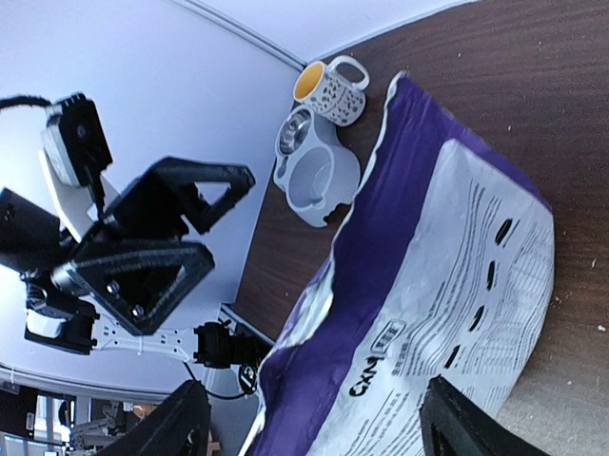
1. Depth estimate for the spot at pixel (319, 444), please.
approx. 0.161m
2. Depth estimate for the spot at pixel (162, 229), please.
approx. 0.220m
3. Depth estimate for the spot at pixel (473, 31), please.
approx. 0.432m
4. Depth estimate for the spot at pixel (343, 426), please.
approx. 0.163m
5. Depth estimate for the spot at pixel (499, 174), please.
approx. 0.153m
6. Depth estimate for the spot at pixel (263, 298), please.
approx. 0.692m
